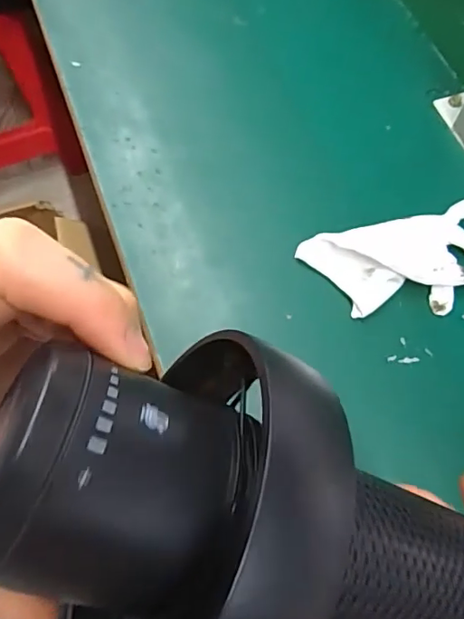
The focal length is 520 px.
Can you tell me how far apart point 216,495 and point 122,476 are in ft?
0.074

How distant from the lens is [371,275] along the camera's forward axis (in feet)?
1.251

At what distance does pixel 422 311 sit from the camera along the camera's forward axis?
1.241 ft

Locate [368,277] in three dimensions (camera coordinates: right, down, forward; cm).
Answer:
(10.3, -2.4, 38.1)

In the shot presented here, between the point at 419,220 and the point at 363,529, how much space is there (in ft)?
0.970

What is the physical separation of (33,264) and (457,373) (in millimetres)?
324

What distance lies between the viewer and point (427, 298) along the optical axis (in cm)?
37.9

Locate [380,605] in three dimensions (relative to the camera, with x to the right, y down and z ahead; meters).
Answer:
(0.040, 0.080, 0.138)

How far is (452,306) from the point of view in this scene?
0.375 meters

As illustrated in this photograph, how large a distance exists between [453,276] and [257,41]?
316 millimetres

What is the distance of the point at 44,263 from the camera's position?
0.401 feet

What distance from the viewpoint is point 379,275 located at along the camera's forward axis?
14.96 inches

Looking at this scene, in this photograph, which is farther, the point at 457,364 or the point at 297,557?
the point at 457,364

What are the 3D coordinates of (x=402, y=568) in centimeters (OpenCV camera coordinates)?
(4.8, 7.3, 14.3)

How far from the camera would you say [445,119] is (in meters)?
0.449

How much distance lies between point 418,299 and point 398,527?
10.26 inches

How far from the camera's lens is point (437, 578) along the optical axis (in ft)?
0.485

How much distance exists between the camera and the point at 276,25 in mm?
514

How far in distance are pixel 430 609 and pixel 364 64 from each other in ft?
1.619
